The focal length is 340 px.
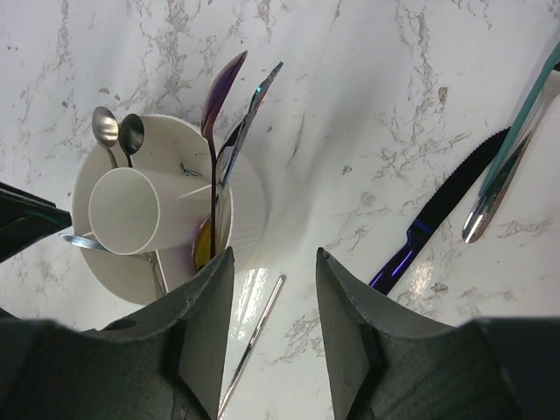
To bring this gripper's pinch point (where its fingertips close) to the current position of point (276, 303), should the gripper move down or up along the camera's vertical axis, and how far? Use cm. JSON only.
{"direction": "down", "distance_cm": 6.8}

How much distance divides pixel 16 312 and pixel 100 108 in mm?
336

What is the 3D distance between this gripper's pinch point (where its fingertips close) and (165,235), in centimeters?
12.4

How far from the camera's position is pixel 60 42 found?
1.361ft

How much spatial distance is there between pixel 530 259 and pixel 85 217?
0.360 meters

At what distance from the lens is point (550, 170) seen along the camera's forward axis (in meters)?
0.263

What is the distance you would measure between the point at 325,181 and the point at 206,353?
240 millimetres

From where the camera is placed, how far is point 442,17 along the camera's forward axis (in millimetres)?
286

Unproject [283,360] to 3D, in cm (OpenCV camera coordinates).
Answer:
(0.5, 14.4, 32.9)

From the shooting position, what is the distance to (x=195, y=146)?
308mm

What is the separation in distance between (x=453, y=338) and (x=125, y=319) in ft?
0.225

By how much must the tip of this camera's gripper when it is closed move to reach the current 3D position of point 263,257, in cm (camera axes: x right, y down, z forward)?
(-1.2, 2.5, 18.6)

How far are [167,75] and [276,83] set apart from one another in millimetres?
126

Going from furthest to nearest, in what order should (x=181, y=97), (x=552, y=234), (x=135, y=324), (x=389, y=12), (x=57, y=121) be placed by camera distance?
1. (x=57, y=121)
2. (x=181, y=97)
3. (x=389, y=12)
4. (x=552, y=234)
5. (x=135, y=324)

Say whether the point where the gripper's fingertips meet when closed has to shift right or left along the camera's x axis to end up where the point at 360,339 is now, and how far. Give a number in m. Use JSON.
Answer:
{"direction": "right", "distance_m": 0.019}

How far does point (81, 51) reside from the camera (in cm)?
40.5

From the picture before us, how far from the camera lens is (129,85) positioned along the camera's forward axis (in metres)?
0.383

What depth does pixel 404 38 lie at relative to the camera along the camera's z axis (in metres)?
0.295

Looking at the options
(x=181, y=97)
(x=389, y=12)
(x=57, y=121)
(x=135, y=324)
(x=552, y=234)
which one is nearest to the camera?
(x=135, y=324)

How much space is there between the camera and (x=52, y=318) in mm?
421

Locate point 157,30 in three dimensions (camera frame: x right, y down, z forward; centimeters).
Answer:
(-13.2, -19.8, 37.2)

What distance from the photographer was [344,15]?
12.22 inches

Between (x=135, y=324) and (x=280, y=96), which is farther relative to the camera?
(x=280, y=96)

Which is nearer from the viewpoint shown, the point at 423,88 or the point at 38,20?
the point at 423,88

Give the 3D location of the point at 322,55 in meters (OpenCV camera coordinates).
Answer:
(0.041, -0.144, 0.317)

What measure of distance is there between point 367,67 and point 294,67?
6.8cm

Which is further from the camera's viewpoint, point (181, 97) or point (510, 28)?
point (181, 97)
